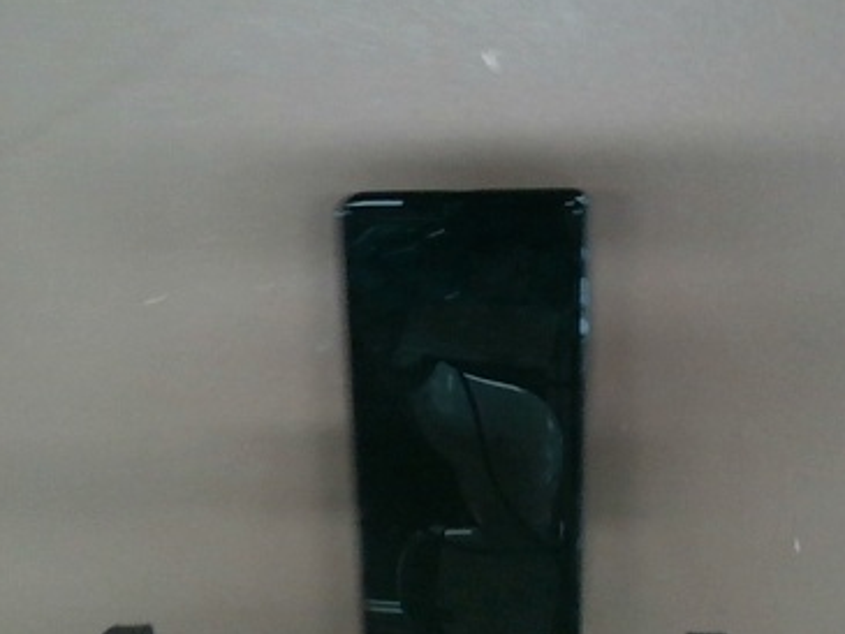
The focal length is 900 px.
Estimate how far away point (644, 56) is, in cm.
24.8
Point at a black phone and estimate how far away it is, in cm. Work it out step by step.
Position in the image: (468, 283)
Edge pixels: (354, 433), (581, 429)
Span in the image = sqrt((581 - 354)^2 + (433 - 429)^2) = 227 px
Actual span ≈ 6.8 cm
Distance = focal length * actual span / span in the image = 900 * 6.8 / 227 = 27.0 cm
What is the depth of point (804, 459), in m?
0.280
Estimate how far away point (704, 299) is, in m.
0.267
